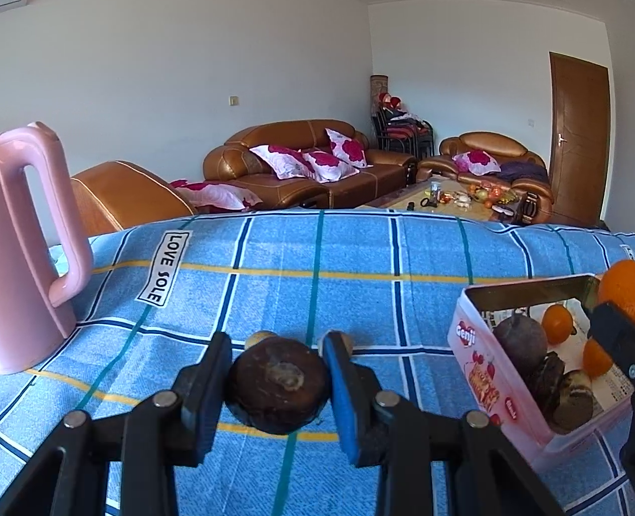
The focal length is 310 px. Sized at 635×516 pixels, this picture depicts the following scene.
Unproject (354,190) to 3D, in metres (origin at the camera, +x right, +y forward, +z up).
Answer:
(0.291, 2.330, 0.517)

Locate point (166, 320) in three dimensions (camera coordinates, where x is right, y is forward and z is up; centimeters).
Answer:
(-13.8, 25.4, -5.8)

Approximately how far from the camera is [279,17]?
7.953 ft

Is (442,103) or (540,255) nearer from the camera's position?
(540,255)

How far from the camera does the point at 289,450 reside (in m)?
0.154

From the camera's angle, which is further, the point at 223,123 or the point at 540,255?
the point at 223,123

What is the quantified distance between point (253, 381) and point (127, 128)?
2.287m

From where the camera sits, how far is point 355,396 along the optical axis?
79mm

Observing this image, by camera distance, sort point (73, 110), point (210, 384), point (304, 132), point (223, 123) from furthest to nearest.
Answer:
point (304, 132), point (223, 123), point (73, 110), point (210, 384)

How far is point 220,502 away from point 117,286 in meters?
0.252

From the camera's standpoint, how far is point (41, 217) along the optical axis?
1388 millimetres

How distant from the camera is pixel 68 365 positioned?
18.9 cm

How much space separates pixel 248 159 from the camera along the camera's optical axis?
86.88 inches

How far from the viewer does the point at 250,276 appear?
28.7 centimetres

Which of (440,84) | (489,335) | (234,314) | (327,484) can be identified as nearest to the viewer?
(327,484)

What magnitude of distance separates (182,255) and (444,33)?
4.533 meters

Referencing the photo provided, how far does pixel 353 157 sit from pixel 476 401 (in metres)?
2.915

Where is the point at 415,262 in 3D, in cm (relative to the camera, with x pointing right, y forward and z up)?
(9.7, 29.3, -0.4)

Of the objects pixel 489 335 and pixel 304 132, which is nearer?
pixel 489 335

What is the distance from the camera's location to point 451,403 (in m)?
0.181

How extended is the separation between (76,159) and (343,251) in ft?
6.850

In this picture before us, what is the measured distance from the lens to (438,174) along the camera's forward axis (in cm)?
294.7

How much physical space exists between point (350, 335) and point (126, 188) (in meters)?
0.987
